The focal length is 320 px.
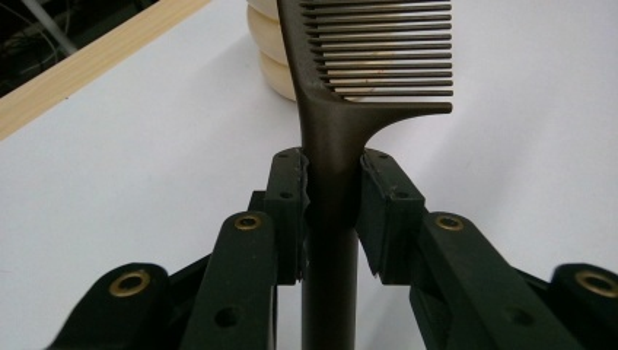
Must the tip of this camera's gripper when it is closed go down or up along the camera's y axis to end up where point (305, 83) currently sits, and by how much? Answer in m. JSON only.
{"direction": "up", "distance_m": 0.032}

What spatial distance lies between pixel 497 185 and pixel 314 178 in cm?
13.7

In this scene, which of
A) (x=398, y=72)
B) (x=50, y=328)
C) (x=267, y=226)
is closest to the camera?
(x=267, y=226)

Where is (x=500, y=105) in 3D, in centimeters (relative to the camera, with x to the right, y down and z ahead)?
(13.2, -4.8, 21.6)

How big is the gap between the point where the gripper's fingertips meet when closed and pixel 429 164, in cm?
10.8

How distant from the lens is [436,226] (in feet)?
0.235

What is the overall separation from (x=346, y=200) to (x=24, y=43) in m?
2.067

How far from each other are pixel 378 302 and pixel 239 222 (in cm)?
11.1

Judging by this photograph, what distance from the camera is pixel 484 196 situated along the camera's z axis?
0.182m

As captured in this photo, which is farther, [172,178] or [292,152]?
[172,178]

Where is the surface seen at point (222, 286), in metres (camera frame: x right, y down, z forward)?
(-0.015, 0.020, 0.055)

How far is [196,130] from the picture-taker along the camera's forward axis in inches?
9.29

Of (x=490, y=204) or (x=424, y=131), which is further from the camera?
(x=424, y=131)

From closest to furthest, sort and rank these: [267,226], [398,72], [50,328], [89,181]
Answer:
[267,226], [398,72], [50,328], [89,181]

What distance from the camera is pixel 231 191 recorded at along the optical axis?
20.2 cm

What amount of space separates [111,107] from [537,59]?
1.112 ft

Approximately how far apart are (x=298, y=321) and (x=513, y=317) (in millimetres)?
124

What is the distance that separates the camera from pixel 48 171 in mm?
231

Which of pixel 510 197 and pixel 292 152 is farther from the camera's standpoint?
pixel 510 197

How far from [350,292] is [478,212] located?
0.109m

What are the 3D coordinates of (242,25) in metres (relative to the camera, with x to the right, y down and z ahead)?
(-0.064, -0.143, 0.301)

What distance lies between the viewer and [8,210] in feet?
0.710

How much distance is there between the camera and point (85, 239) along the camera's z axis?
19.4cm

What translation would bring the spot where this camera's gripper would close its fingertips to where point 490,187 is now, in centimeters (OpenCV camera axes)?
(9.6, 0.5, 7.3)

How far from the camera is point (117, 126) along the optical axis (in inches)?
9.83

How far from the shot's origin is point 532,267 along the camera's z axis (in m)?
0.159

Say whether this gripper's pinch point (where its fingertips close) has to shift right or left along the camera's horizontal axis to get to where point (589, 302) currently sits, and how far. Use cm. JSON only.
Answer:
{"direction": "right", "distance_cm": 3.9}
